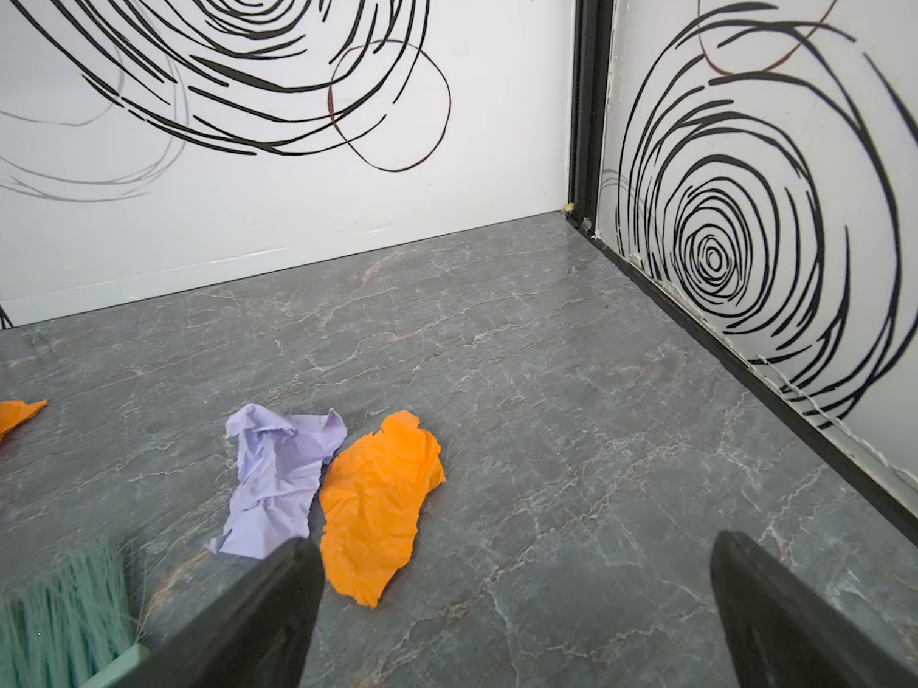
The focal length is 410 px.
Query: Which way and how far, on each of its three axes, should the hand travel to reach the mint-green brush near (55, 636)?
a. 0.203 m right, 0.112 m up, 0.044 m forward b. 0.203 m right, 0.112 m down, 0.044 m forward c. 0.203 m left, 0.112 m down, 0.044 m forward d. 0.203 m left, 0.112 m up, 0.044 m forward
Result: c
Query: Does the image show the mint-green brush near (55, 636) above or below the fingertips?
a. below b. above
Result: a
